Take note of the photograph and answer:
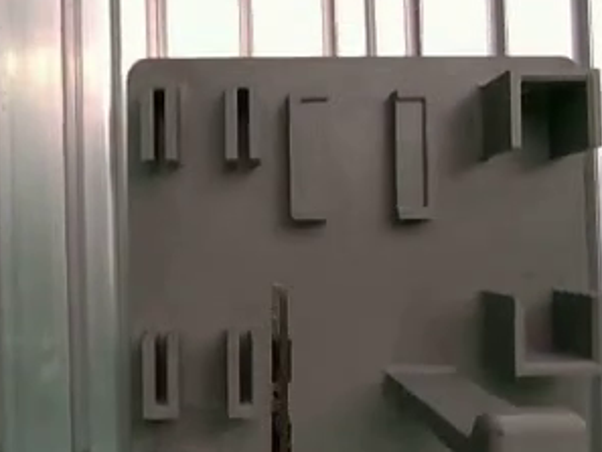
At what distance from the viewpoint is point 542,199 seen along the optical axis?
0.374 m

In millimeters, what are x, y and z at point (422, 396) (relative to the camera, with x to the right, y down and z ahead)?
(46, 66, 315)

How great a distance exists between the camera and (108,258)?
1.182 feet

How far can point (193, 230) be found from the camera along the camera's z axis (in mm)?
359

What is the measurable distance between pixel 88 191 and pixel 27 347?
7.6 cm

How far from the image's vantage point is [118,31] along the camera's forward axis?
0.363 metres

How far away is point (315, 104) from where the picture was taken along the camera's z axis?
356 millimetres

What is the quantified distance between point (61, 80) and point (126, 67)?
3.0 cm

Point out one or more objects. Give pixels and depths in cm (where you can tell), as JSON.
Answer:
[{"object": "plate", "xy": [361, 284], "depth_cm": 36.5}, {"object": "stick", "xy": [280, 384]}]

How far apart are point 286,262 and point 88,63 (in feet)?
0.421

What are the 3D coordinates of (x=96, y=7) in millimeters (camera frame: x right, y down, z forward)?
(-94, -101, 363)

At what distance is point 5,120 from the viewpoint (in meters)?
0.357

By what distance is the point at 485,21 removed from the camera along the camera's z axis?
0.382 meters

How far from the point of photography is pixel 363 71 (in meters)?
0.368

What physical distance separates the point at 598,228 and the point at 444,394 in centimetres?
12.0
